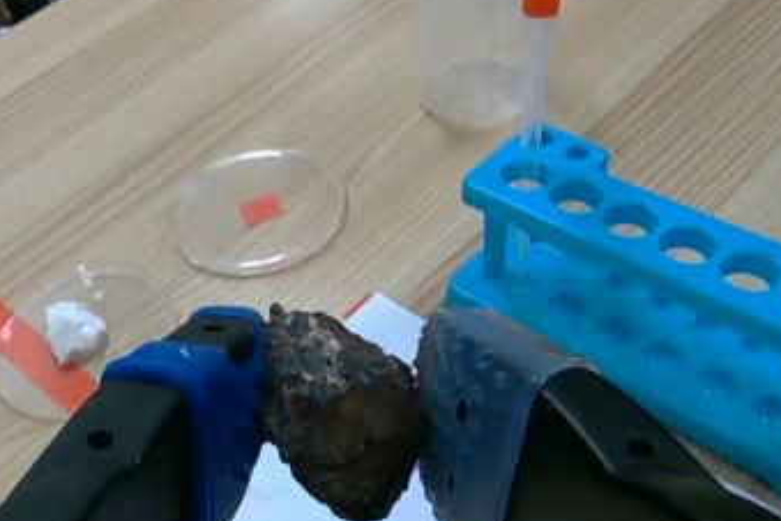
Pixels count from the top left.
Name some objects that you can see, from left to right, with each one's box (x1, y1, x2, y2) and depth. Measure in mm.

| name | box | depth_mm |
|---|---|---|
| white powder | [44, 302, 108, 367] | 418 |
| clear petri dish | [173, 148, 346, 277] | 471 |

